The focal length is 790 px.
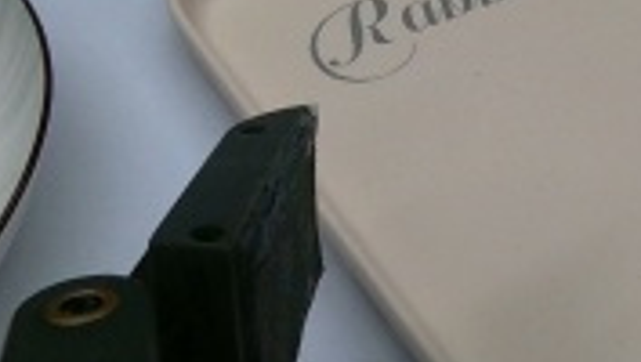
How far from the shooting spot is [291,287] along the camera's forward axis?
3.69 inches

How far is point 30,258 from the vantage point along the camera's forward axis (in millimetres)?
178

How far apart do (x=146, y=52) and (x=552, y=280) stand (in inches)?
4.87

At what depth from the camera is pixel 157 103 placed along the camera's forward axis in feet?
0.682

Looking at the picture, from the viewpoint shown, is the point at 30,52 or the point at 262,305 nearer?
the point at 262,305

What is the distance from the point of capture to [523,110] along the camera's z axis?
0.199 metres

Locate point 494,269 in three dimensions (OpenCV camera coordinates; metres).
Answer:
(0.038, 0.019, 0.169)

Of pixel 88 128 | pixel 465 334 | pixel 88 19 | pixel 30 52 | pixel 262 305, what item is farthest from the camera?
pixel 88 19

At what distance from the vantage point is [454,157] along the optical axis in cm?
19.0

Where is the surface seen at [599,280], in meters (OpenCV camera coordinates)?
(0.061, 0.022, 0.165)

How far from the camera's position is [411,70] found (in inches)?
8.25

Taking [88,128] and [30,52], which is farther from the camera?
[88,128]

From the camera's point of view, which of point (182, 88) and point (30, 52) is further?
point (182, 88)

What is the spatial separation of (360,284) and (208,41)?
85 mm

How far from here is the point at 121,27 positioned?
0.228m

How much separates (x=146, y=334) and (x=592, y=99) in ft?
0.526

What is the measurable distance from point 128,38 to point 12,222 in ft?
0.278

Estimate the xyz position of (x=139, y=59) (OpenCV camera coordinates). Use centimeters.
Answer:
(-4.7, -3.2, 21.9)

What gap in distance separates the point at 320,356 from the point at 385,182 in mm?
46

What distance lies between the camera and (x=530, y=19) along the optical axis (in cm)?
22.3

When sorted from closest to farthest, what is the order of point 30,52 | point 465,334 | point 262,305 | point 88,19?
point 262,305 < point 465,334 < point 30,52 < point 88,19

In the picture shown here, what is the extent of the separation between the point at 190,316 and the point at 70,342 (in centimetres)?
1.1

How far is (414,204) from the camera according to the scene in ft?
0.594
